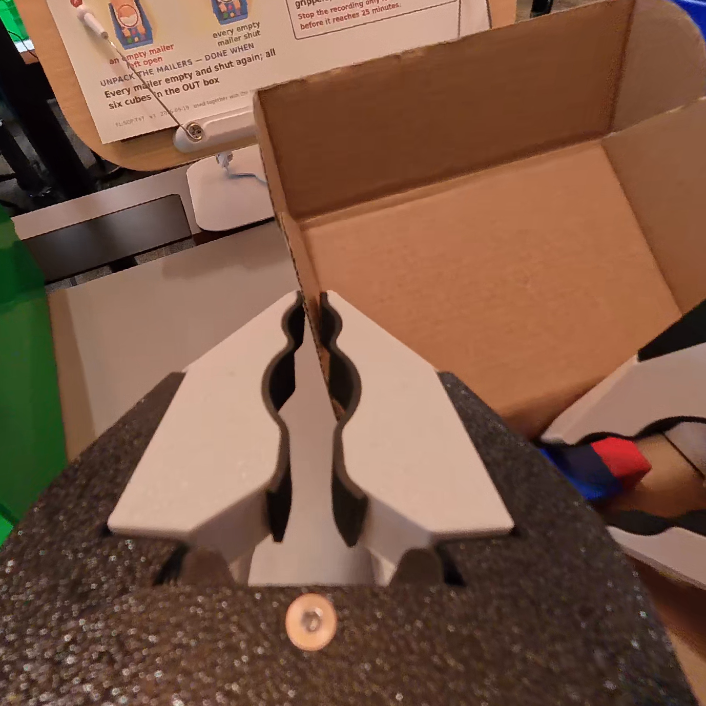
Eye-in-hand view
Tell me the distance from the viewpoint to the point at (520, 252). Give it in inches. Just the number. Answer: 7.1
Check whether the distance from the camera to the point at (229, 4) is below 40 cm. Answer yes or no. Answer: yes
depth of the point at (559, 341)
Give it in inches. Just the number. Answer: 6.9
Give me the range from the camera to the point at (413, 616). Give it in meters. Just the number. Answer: 0.053
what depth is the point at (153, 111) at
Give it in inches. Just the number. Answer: 10.2
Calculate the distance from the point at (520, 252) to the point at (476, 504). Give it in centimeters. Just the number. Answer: 13.7
